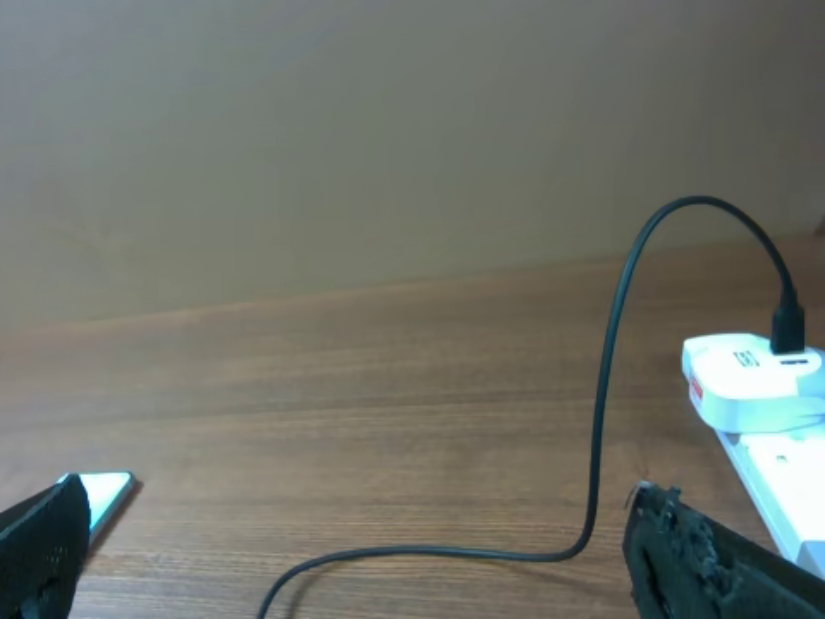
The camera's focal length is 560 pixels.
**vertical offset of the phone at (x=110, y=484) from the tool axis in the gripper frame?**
down: 8.3 inches

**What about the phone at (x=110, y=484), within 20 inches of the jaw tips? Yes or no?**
yes

